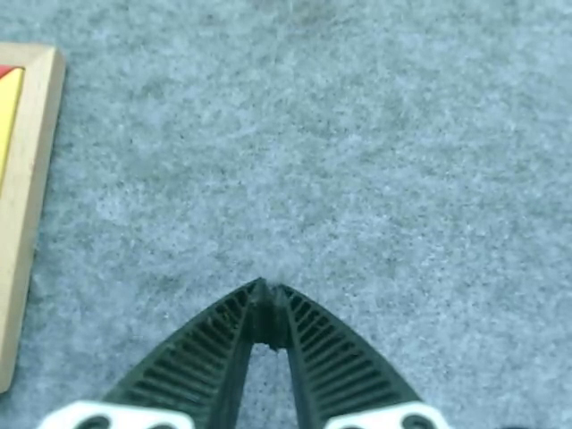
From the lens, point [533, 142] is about 15.7 cm away.
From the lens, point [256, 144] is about 15.2 cm away.
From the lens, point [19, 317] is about 13.1 cm away.
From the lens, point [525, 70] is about 16.4 cm away.
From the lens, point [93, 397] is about 13.0 cm away.
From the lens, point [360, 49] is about 16.3 cm away.
